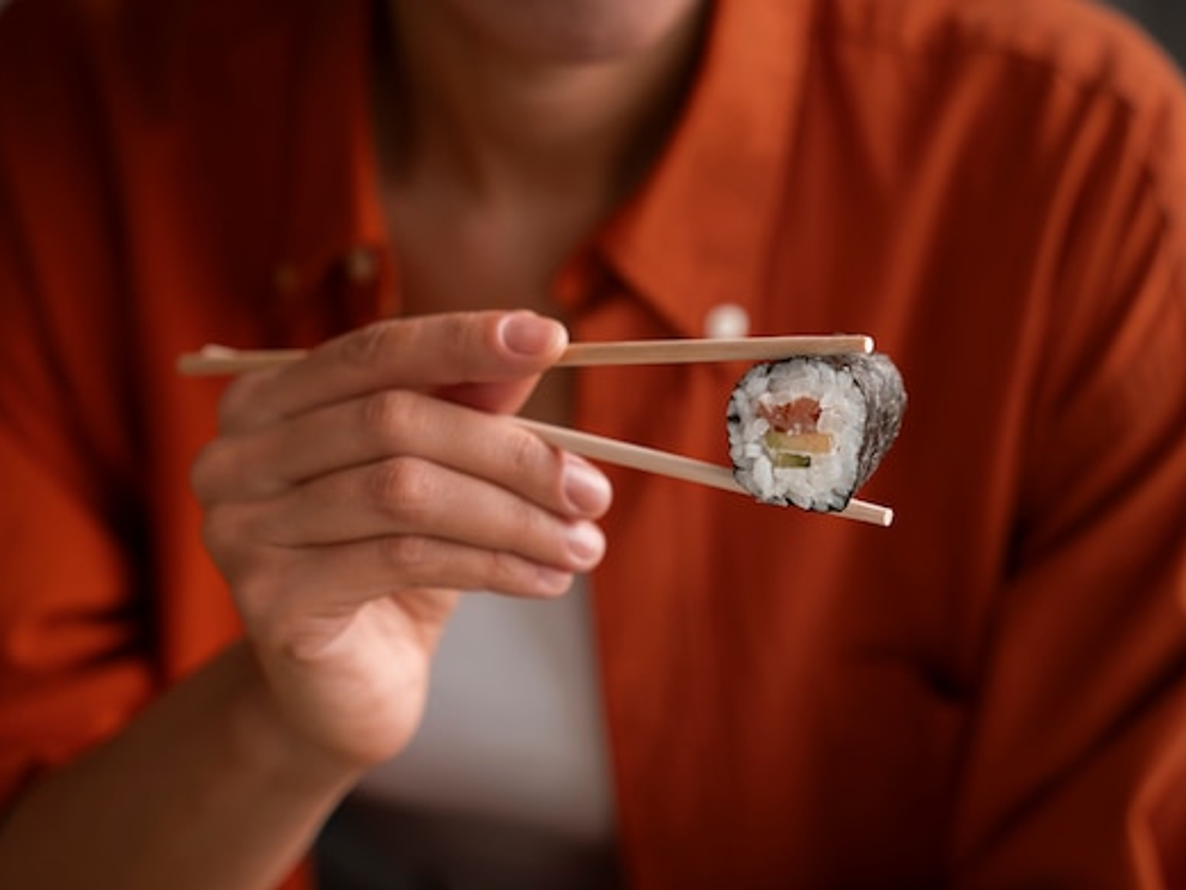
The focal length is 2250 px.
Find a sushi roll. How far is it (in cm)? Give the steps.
Location: (813, 426)
Edges: (734, 470), (902, 381)
Size in pixels = sqrt((902 - 734)^2 + (470 - 381)^2) = 190 px
Real size: about 4.5 cm
Distance = focal length * real size / size in pixels = 2250 * 4.5 / 190 = 53.3 cm
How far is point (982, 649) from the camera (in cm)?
73.8
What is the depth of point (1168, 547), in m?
0.673
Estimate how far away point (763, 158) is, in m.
0.726
